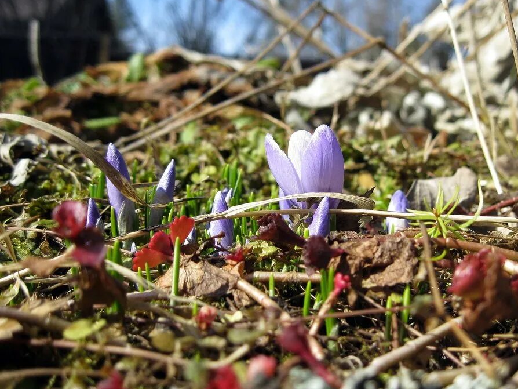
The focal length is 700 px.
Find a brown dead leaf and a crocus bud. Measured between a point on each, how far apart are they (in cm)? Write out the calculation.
Brown dead leaf: at (378, 261), depth ≈ 22.6 cm
Crocus bud: at (117, 196), depth ≈ 27.1 cm
Difference in the image plane ≈ 9.9 cm
Depth difference = 27.1 - 22.6 = 4.5 cm
Straight-line distance = √(difference in the image plane² + depth difference²) = √(9.9² + 4.5²) = 10.9 cm
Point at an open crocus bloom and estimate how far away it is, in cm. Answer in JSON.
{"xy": [309, 171], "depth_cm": 25.5}
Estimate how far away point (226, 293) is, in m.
0.23
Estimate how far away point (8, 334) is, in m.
0.20
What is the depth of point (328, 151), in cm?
25.3
